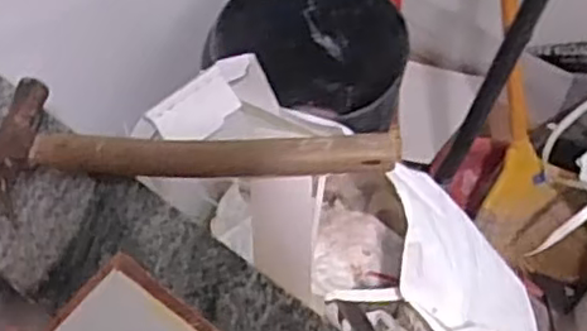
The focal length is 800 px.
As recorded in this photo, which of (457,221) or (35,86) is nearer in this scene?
(35,86)

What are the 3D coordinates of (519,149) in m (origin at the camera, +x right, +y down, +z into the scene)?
(0.338, -0.023, 1.216)

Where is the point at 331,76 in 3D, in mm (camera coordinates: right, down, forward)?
(55, -130, 1181)

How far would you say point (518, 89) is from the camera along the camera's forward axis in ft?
3.88

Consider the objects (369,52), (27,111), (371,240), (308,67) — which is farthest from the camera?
(308,67)

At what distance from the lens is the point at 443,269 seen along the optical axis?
2.546 feet

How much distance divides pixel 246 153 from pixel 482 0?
889 mm

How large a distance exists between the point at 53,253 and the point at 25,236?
23 millimetres

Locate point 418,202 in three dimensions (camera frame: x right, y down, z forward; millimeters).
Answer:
(120, 36, 772)

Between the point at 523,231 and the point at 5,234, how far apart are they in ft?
2.98

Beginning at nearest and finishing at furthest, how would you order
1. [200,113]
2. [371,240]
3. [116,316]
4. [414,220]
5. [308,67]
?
[116,316] < [200,113] < [414,220] < [371,240] < [308,67]

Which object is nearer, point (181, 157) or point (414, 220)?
point (181, 157)

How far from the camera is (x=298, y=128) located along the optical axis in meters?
0.80

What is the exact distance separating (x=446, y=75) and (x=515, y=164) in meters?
0.25

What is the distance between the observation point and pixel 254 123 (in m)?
0.80

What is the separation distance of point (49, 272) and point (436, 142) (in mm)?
913

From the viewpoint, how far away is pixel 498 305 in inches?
36.11

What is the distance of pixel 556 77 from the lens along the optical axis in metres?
1.36

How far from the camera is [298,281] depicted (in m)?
0.65

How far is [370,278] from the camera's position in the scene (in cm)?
85.3

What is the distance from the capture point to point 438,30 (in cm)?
143.4

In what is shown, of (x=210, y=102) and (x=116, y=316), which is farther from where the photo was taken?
(x=210, y=102)

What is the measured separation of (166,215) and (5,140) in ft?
0.42
